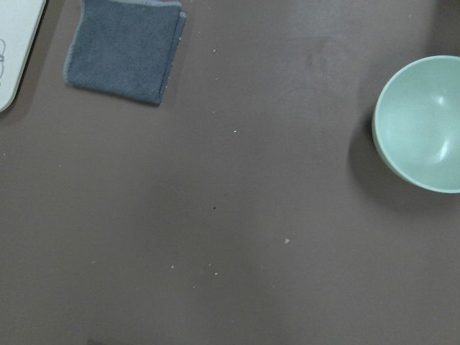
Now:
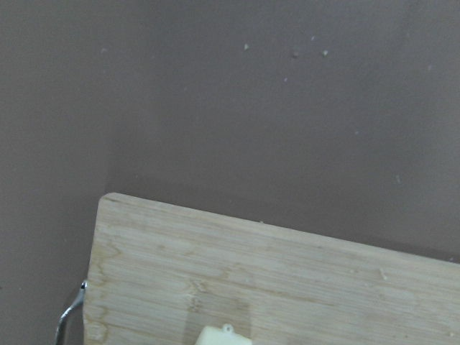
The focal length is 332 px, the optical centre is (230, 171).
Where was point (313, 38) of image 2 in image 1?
[208, 263]
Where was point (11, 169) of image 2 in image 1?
[30, 327]
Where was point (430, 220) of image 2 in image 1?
out of view
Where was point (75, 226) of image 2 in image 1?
out of view
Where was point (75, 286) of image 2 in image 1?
out of view
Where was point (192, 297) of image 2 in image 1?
out of view
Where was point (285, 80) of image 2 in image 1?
[192, 286]
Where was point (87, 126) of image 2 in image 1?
[78, 304]
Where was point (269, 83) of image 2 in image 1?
[183, 287]
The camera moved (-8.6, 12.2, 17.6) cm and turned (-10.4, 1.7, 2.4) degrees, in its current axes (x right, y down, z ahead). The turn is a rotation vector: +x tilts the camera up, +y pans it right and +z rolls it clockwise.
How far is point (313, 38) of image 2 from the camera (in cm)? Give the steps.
Same point in image 1: (208, 263)
Lens distortion: small
Without the rotation = (208, 263) rotated by (10.4, -1.7, -2.4) degrees = (201, 202)
Parallax in y = 202 − 38 = 164 px
Pixels from centre = 202 − 171 = 31 px
Depth = (focal length × move down − pixels from centre × move ahead) ÷ parallax = (332 × 12.2 − 31 × 17.6) ÷ 164 = (4050.4 − 545.6) ÷ 164 = 3504.8 ÷ 164 = 21.4 cm
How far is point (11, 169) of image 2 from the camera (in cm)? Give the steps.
Same point in image 1: (30, 327)
Lens distortion: small
Without the rotation = (30, 327) rotated by (10.4, -1.7, -2.4) degrees = (36, 268)
Parallax in y = 268 − 169 = 99 px
Pixels from centre = 268 − 171 = 97 px
Depth = (focal length × move down − pixels from centre × move ahead) ÷ parallax = (332 × 12.2 − 97 × 17.6) ÷ 99 = (4050.4 − 1707.2) ÷ 99 = 2343.2 ÷ 99 = 23.7 cm
